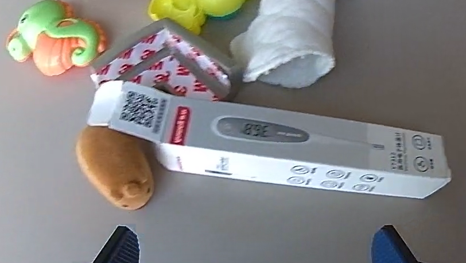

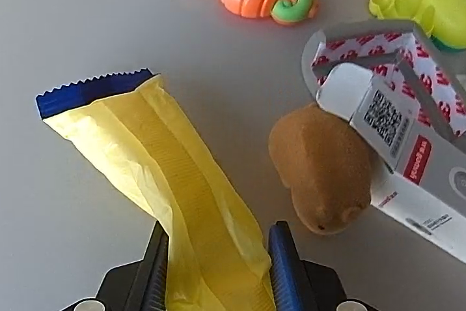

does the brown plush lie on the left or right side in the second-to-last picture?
left

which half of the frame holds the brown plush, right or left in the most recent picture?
right

